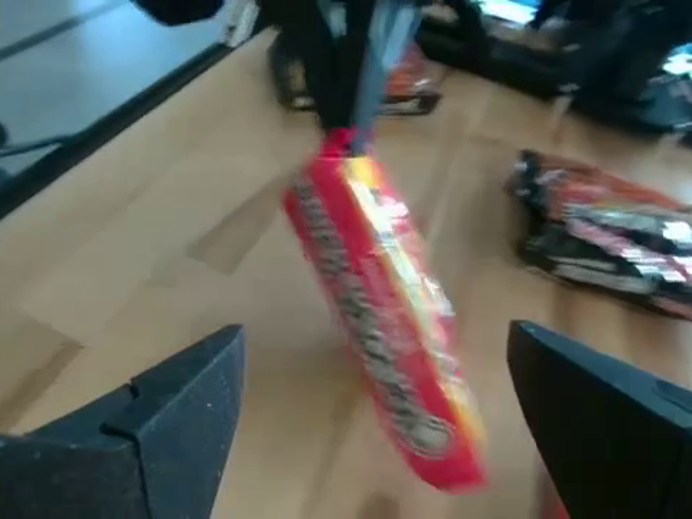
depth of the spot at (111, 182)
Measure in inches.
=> 11.6 inches
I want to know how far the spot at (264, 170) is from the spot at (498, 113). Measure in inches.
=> 9.6 inches
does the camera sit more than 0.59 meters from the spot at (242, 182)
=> No
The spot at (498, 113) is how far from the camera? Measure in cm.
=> 44.4 centimeters
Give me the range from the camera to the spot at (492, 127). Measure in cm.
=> 42.6 centimeters
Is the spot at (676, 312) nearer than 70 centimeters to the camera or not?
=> Yes
